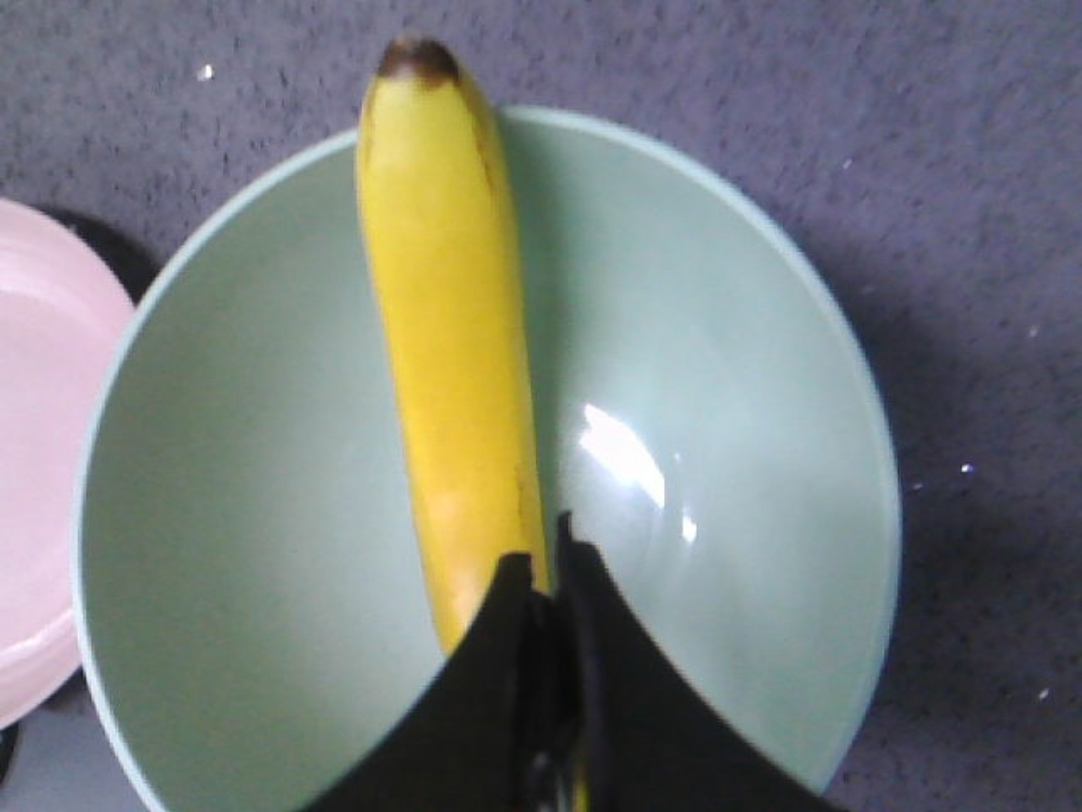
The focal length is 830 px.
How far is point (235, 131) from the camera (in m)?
0.33
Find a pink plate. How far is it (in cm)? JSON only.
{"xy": [65, 308], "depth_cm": 32.3}
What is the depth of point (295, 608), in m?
0.26
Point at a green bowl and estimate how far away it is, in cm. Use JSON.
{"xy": [257, 638], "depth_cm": 24.3}
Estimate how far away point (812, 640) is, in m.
0.20
